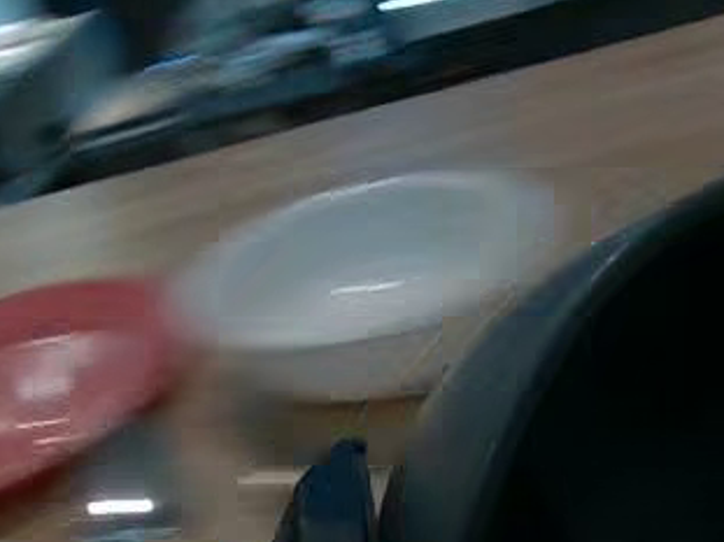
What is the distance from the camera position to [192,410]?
1.289ft

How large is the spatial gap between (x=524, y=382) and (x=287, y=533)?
0.025 m

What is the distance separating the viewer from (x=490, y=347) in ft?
0.276

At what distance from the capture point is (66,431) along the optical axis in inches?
14.94

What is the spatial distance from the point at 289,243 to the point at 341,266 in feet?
0.086

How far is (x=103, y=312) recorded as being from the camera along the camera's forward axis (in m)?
0.464

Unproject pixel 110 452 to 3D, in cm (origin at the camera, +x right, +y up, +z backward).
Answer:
(-10.0, -7.2, -37.1)

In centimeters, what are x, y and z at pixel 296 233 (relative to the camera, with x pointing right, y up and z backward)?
(-3.0, 1.6, -43.0)

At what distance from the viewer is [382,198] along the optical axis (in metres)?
0.438

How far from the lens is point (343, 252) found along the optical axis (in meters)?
0.425

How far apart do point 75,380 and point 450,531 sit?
0.373m

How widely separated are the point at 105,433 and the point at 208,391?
48 millimetres

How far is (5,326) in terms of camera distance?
479mm

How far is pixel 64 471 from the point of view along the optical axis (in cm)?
37.0

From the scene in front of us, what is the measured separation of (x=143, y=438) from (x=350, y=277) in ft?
0.367

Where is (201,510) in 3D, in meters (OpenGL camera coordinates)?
(-0.057, -0.085, -0.330)

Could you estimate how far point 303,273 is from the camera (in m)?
0.417
